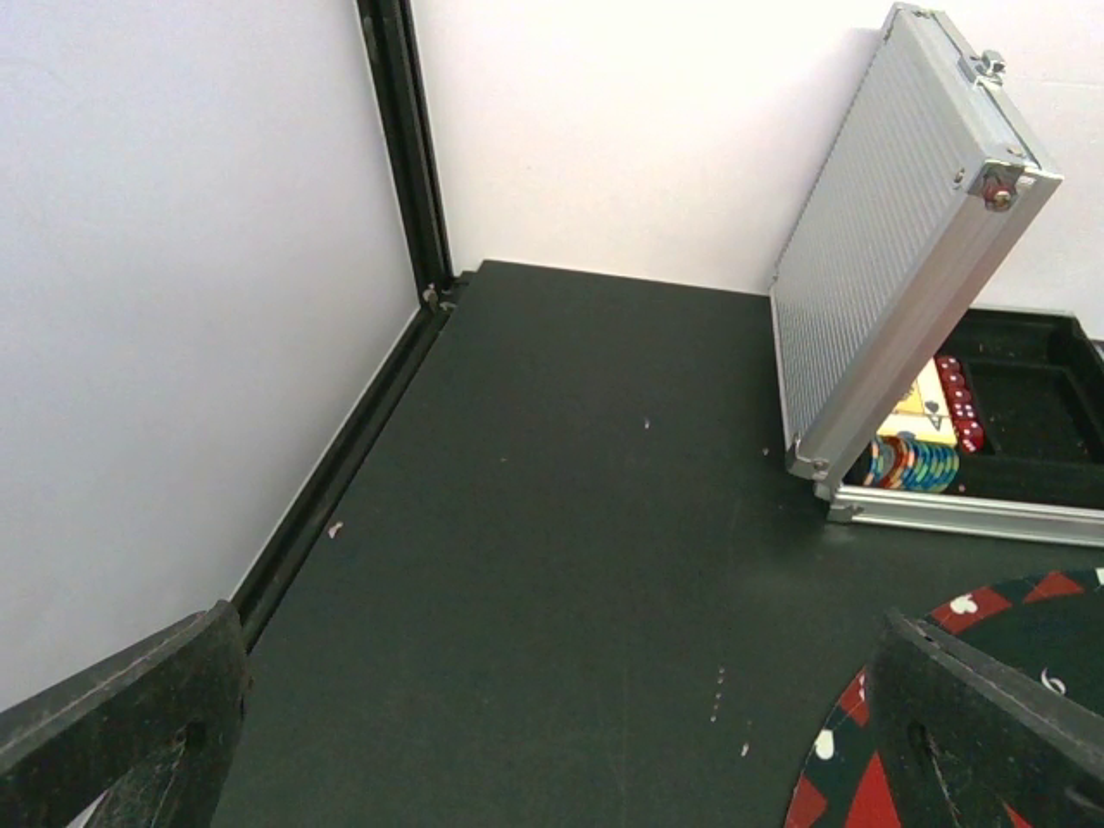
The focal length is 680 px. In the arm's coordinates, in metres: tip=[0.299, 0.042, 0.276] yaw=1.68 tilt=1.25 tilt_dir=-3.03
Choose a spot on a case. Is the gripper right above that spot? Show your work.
Case: pixel (937, 176)
Where the gripper would land: below the picture
Gap right in the picture ≈ 0.167 m
Gap up in the picture ≈ 0.249 m
Picture right, in the arm's axes = (cos(yaw), sin(yaw)) = (cos(1.68), sin(1.68)) = (-0.109, 0.994)
Picture up, in the arm's axes = (-sin(yaw), cos(yaw)) = (-0.994, -0.109)
Move = gap right × picture right + gap up × picture up = 0.167 × (-0.109, 0.994) + 0.249 × (-0.994, -0.109) = (-0.266, 0.139) m
New position = tip + move = (0.299, 0.042) + (-0.266, 0.139) = (0.033, 0.181) m
Distance to move = √((-0.266)² + 0.139²) = 0.300 m
Lined up (within 0.02 m)? 0.300 ≥ 0.02, so no
